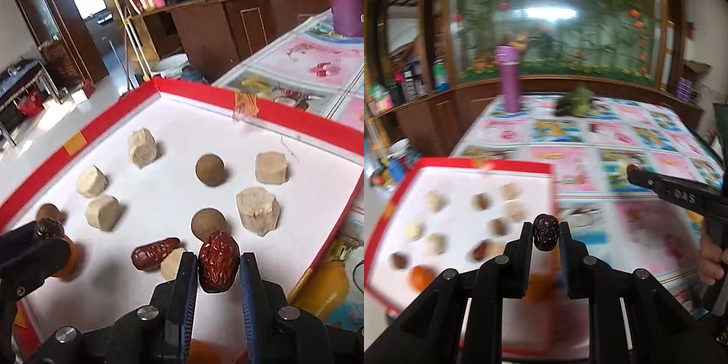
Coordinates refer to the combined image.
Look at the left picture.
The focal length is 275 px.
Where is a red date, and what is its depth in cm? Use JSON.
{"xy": [218, 261], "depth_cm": 11.7}
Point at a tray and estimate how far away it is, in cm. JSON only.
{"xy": [117, 285], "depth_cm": 16.5}
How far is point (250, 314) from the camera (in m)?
0.08
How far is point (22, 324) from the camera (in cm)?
13.8
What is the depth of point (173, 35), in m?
1.88
